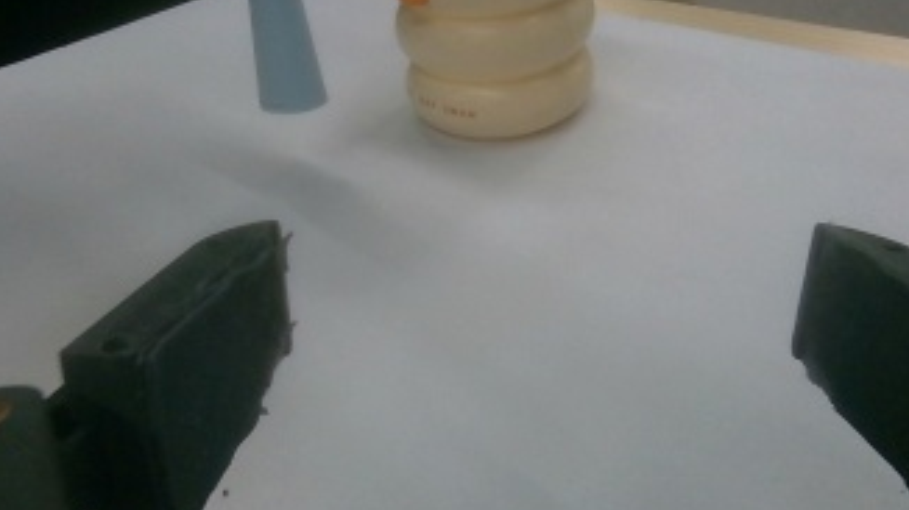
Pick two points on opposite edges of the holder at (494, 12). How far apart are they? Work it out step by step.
Real span ~ 9.7 cm
Edge pixels: (397, 18), (592, 18)
Span in the image = 592 - 397 = 195 px
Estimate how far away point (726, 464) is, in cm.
17.2
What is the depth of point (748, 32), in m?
0.450
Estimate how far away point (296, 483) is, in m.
0.178
